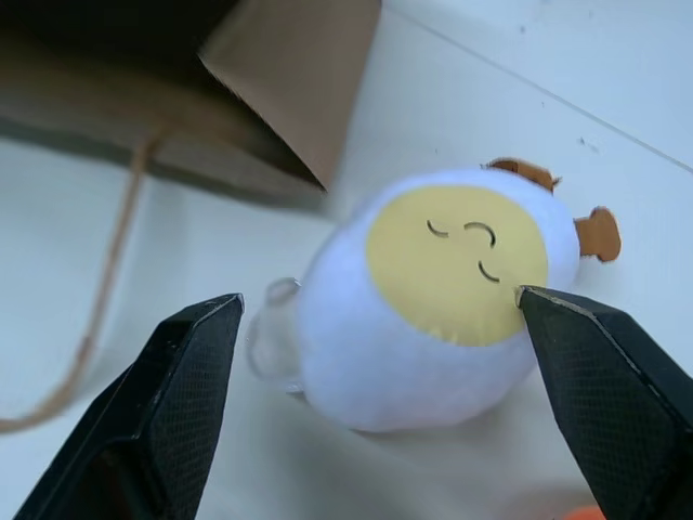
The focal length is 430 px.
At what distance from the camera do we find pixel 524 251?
0.386ft

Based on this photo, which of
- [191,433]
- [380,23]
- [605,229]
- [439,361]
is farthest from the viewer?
[380,23]

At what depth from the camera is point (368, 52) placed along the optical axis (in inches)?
8.44

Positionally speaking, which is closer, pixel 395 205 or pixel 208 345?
pixel 208 345

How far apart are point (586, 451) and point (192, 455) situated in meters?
0.068

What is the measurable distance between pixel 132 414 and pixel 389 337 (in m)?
0.059

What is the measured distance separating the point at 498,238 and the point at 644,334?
52 millimetres

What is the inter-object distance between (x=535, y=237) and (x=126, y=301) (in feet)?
0.414

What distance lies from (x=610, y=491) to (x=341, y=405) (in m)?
0.060

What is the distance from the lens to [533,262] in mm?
117

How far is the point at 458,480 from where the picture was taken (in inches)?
4.78

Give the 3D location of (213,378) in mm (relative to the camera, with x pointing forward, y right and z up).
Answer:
(84, -25, -23)

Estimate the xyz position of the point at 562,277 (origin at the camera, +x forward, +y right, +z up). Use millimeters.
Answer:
(121, 63, -5)

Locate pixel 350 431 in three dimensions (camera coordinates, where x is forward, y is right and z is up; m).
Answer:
(0.123, 0.002, -0.050)

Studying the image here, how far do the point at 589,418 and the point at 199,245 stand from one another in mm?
125

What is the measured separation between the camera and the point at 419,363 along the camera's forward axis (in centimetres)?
10.2

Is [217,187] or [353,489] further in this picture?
[217,187]

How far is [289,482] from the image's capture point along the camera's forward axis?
11.1 centimetres

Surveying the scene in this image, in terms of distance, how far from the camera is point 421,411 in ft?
0.354

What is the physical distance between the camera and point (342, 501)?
114 mm

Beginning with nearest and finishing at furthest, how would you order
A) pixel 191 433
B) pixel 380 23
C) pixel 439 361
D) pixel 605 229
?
1. pixel 191 433
2. pixel 439 361
3. pixel 605 229
4. pixel 380 23

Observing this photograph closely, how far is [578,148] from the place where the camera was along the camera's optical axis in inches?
8.15
